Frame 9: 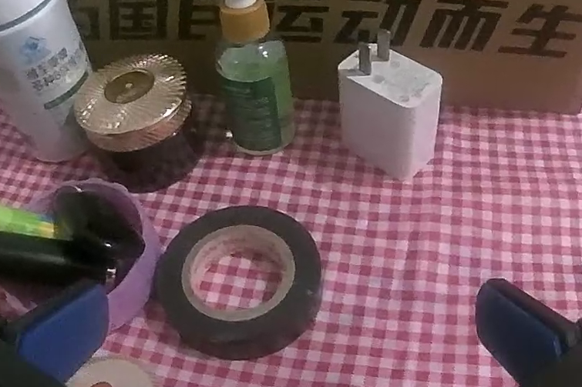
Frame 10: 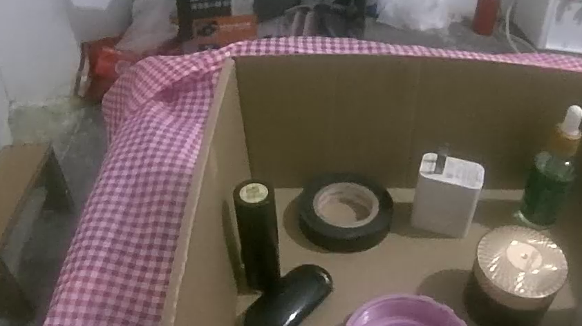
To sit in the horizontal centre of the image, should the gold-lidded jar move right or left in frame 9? right
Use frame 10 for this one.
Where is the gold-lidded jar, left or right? right
